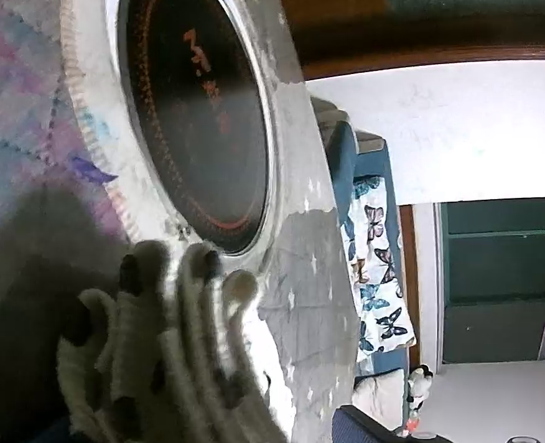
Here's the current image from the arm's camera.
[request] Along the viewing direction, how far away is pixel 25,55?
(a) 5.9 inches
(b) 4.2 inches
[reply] (a) 5.9 inches
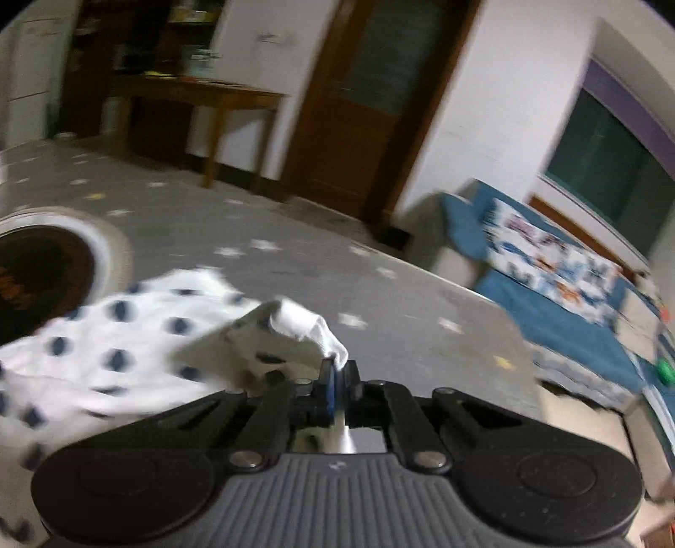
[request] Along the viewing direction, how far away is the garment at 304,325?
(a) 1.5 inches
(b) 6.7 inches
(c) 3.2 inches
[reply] (b) 6.7 inches
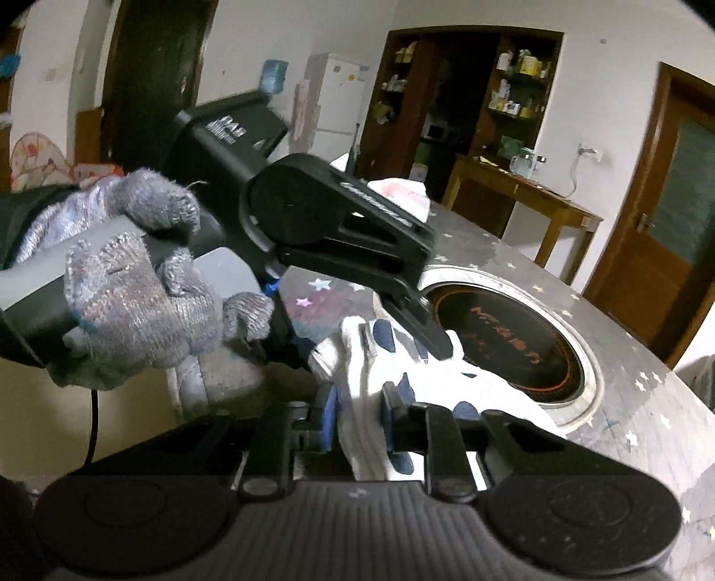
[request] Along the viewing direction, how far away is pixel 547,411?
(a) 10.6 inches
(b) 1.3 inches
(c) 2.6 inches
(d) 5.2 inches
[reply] (a) 10.6 inches
